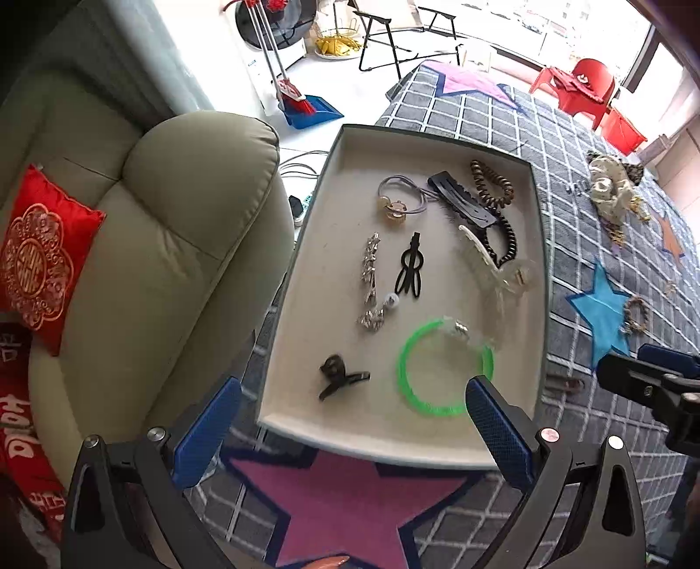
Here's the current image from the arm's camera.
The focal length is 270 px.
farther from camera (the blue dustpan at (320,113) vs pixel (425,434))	blue dustpan at (320,113)
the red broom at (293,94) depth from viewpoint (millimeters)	868
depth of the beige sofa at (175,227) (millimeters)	357
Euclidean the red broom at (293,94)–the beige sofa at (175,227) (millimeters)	897
